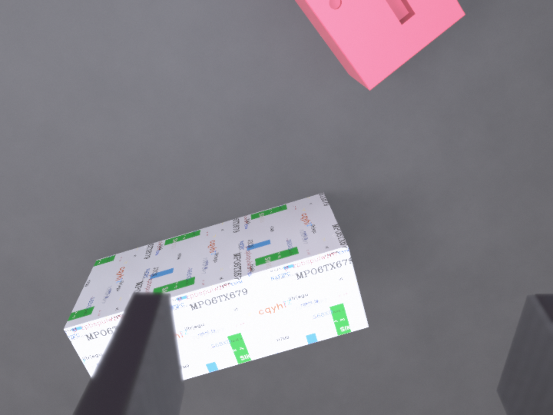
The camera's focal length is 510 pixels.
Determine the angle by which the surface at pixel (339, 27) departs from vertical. 90 deg.
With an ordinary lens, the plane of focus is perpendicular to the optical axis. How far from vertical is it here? 66 deg.
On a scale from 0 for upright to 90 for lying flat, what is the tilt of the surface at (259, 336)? 90 deg.
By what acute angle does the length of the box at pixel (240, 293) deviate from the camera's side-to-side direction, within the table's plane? 16 deg.
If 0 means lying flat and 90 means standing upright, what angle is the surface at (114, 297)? 90 deg.
